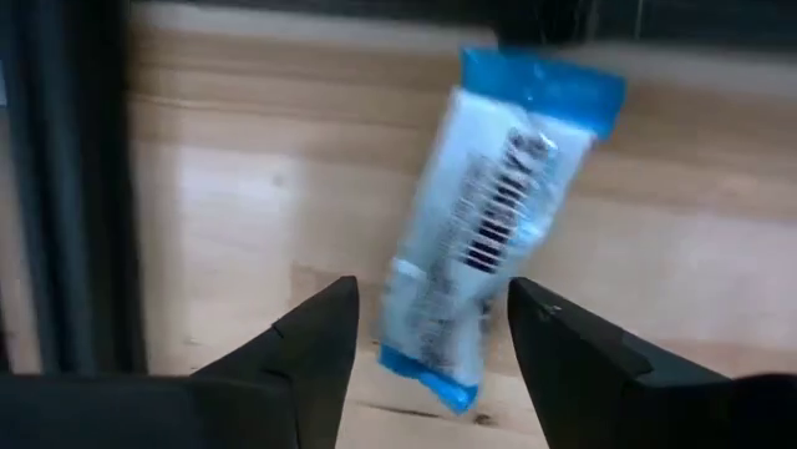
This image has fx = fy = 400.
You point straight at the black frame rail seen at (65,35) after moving 3.8 in to the left and 2.6 in up.
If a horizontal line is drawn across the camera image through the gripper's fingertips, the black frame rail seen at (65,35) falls above it.
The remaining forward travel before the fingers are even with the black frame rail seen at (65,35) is 0.6 in.
